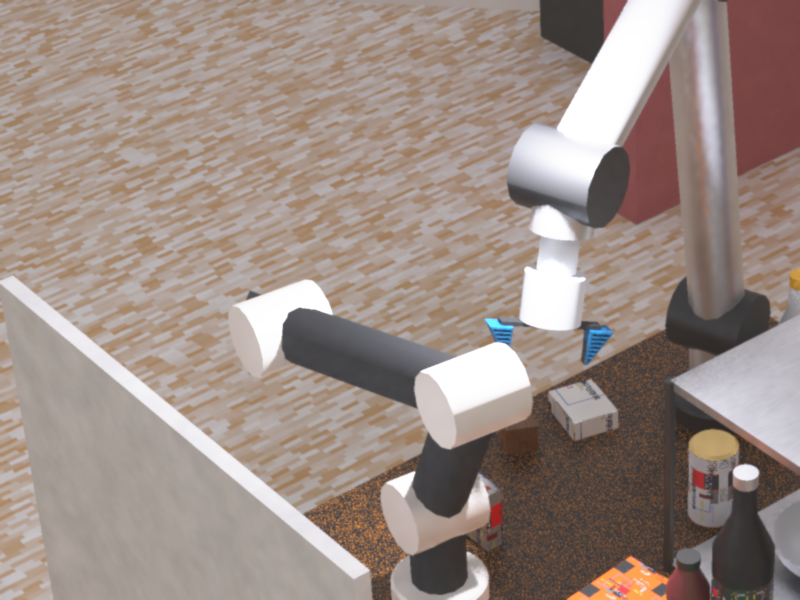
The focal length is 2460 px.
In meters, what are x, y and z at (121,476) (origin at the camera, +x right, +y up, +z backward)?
(-0.319, -0.202, -2.815)

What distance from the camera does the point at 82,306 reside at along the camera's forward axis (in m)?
5.149

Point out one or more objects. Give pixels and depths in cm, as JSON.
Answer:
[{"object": "can", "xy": [711, 477], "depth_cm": 325.2}, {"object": "block", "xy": [520, 436], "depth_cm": 344.6}]

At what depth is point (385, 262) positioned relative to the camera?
5.227 metres

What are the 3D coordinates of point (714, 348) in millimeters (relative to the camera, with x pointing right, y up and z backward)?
(435, -67, -3402)

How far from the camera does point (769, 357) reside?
3097 mm

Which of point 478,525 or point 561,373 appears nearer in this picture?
point 478,525

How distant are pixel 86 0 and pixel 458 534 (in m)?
3.497

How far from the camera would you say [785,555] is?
3203 millimetres

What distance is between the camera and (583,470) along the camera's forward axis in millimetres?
3423

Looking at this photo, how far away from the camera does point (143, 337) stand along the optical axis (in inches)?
198.50

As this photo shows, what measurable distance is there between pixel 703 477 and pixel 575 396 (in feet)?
1.033

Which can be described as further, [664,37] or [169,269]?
[169,269]

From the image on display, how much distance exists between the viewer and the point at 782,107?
5427mm

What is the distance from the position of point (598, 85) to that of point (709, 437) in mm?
569

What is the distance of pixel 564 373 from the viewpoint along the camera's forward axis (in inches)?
191.27

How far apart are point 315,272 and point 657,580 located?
2.191m

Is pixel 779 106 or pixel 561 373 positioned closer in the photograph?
pixel 561 373
